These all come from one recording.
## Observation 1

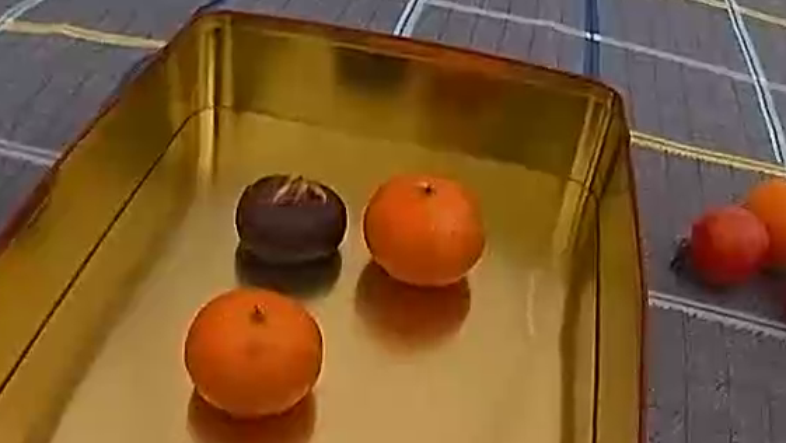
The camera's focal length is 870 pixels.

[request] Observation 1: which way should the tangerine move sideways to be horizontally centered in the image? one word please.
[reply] Right.
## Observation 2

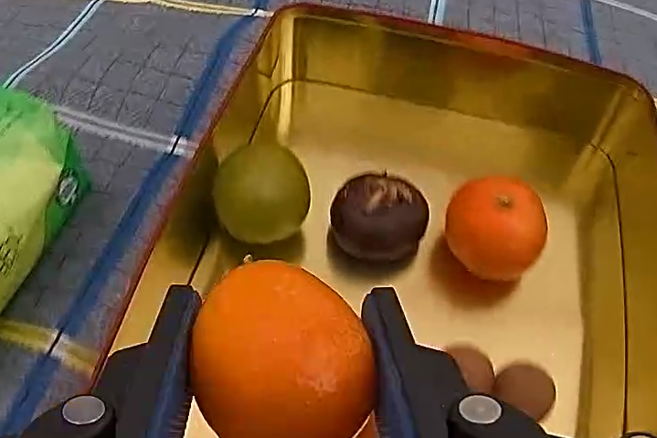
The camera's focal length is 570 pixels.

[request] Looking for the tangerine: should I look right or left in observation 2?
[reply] Right.
